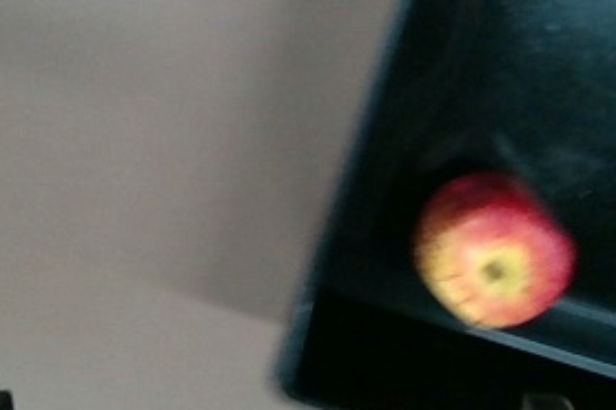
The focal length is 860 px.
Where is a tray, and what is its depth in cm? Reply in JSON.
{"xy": [572, 41], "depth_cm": 43.2}
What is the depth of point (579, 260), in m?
0.464
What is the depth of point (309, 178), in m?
0.460
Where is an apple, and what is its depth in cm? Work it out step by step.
Location: (495, 255)
Edge pixels: (434, 195), (547, 307)
Apparent span = √((547 - 434)² + (307 - 195)²) = 159 px
Real span ≈ 7.4 cm
Depth = focal length × real span / apparent span = 860 × 7.4 / 159 = 40.0 cm
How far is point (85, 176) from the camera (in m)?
0.465
